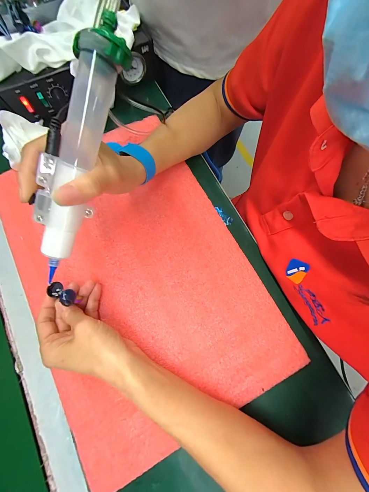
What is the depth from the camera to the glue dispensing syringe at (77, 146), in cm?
15.8
